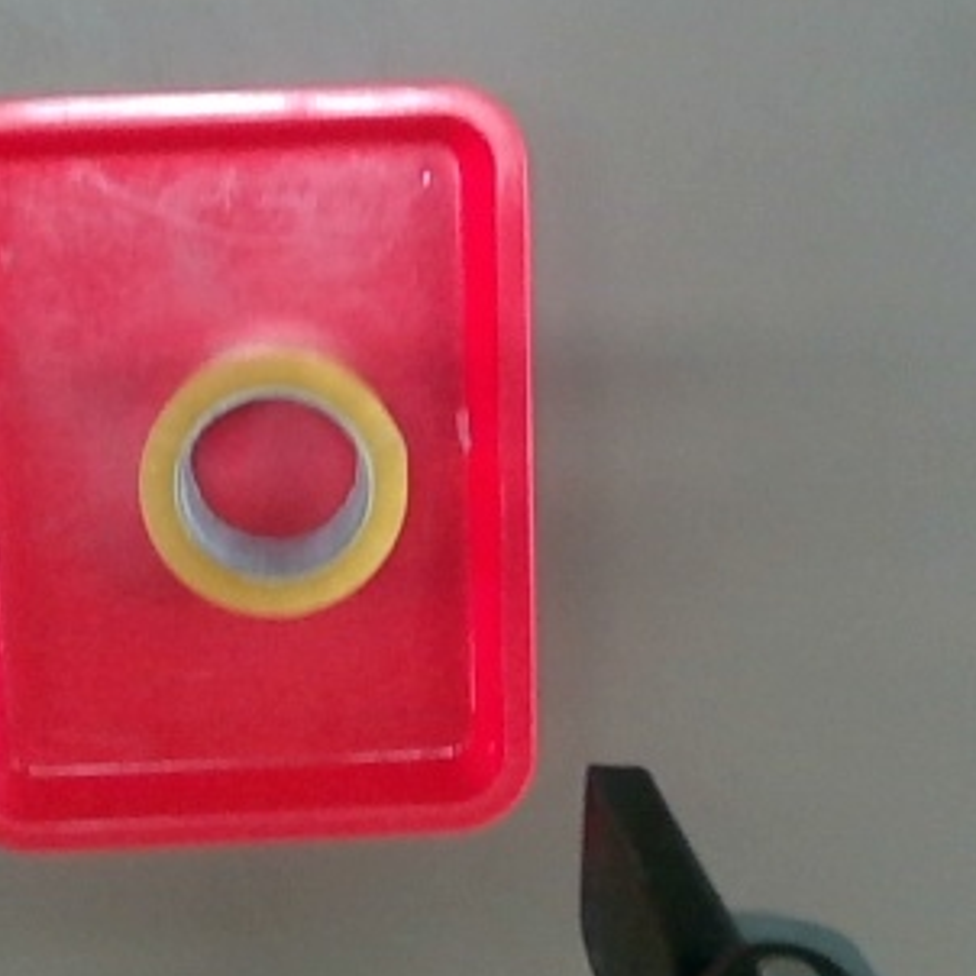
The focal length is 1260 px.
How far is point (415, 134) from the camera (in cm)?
54.6
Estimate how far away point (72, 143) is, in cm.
54.2
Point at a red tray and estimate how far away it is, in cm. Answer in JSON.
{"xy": [169, 667], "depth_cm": 58.2}
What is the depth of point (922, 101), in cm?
55.7
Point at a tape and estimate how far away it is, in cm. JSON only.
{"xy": [256, 576], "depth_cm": 53.3}
